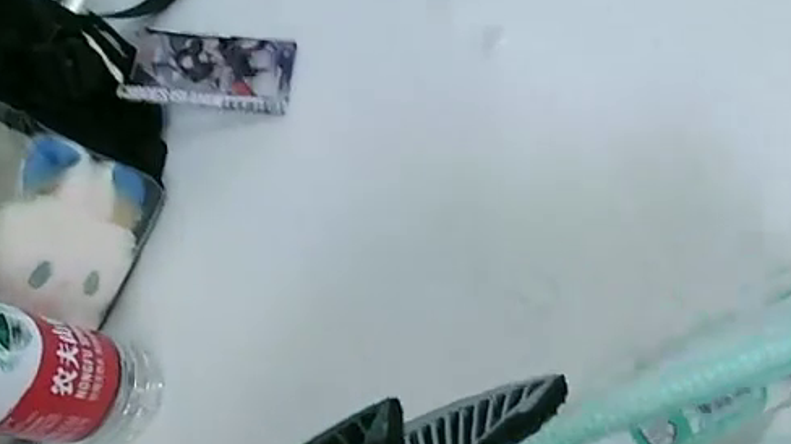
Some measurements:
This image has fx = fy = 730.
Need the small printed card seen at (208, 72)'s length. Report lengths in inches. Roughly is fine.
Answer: 4 inches
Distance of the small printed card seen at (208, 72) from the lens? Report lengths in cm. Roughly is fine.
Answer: 44 centimeters
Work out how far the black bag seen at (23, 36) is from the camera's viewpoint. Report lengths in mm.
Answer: 384 millimeters
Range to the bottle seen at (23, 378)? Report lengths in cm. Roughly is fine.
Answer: 33 centimeters
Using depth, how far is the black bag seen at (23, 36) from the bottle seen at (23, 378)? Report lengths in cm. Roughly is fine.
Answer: 18 centimeters
